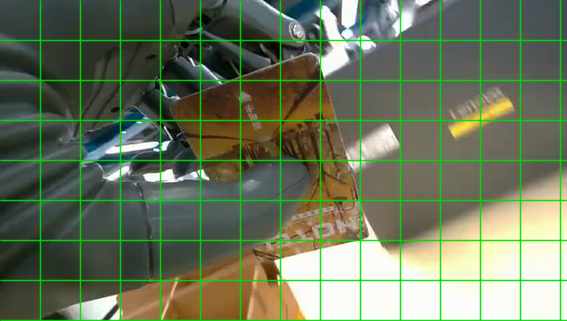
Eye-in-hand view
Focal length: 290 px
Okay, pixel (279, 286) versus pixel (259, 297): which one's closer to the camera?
pixel (259, 297)
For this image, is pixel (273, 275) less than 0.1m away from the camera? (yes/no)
no
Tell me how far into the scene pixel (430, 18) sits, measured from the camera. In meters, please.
0.31m
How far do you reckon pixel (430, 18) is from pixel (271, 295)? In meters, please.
0.33m
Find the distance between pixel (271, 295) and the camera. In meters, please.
0.24m
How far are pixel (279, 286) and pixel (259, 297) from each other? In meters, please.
0.04m
